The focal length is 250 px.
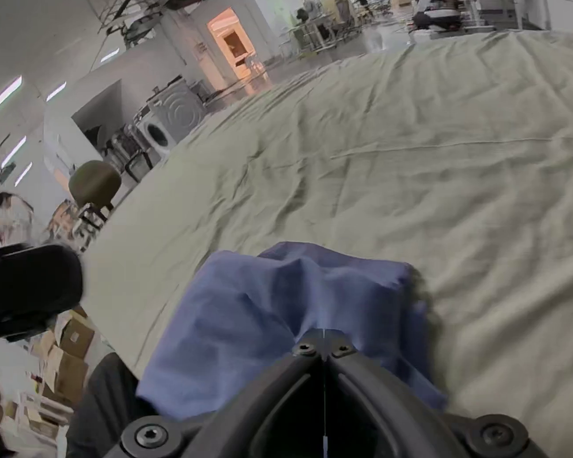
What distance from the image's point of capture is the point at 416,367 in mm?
133

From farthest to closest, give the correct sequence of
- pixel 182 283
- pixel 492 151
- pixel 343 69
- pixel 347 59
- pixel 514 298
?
1. pixel 347 59
2. pixel 343 69
3. pixel 182 283
4. pixel 492 151
5. pixel 514 298

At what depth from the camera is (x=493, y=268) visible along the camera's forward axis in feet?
0.48

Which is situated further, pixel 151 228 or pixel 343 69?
pixel 343 69

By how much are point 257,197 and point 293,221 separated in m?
0.10

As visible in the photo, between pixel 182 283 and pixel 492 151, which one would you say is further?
pixel 182 283

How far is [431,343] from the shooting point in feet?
0.47

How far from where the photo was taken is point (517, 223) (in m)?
0.15

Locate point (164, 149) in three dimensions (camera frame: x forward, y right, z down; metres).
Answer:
(2.744, -1.505, -0.936)

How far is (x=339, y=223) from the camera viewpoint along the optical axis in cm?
26.4

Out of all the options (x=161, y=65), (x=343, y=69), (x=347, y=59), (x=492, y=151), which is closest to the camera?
(x=492, y=151)

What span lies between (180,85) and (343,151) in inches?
112.60

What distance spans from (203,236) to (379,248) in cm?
27.3

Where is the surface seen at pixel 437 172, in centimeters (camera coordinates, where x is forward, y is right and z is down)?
(23.8, 16.5, -6.3)

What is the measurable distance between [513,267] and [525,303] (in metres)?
0.03

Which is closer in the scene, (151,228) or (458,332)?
(458,332)

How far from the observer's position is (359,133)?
367mm

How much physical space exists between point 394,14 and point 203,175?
7.07 meters

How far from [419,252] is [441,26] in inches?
156.79

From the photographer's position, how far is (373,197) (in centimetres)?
26.3

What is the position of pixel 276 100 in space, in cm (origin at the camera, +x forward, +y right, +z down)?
(77.5, -4.5, -43.1)

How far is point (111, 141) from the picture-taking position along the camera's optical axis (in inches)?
229.28

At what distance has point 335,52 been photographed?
3885mm
